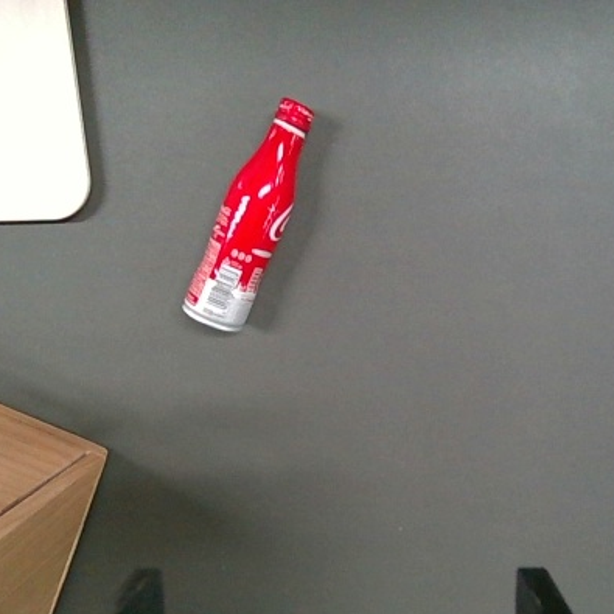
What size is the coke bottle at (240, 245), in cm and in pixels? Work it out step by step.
Physical span ≈ 18.5 cm
Endpoints: (208, 323), (300, 104)
Apparent span = √((300 − 208)² + (323 − 104)²) = 238 px
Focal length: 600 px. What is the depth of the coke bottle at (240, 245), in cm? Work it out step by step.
Distance from the camera = focal length × physical span ÷ apparent span = 600 × 18.5 ÷ 238 = 46.6 cm
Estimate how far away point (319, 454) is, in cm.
55.8
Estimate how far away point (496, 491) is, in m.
0.565
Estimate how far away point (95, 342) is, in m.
0.535
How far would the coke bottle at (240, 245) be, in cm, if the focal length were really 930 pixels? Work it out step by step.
Distance from the camera = focal length × physical span ÷ apparent span = 930 × 18.5 ÷ 238 = 72.3 cm
